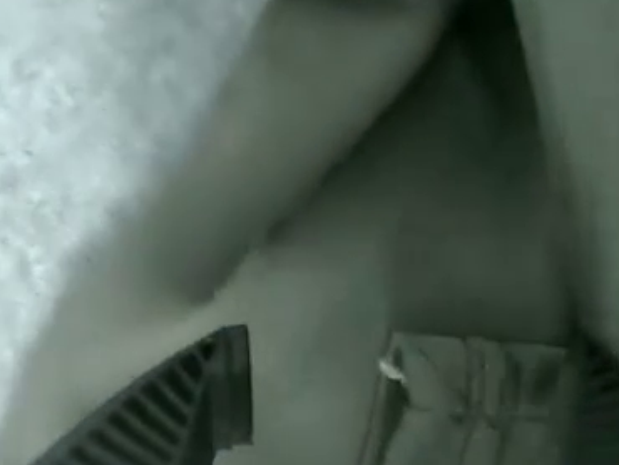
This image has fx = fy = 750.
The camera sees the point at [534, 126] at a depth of 126mm.
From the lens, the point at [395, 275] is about 133mm away.
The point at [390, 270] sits 133mm from the camera.
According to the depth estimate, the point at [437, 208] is 130mm from the camera.
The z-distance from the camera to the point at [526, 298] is 129mm.
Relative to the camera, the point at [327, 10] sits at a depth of 118mm.
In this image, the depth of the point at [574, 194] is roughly 114mm.
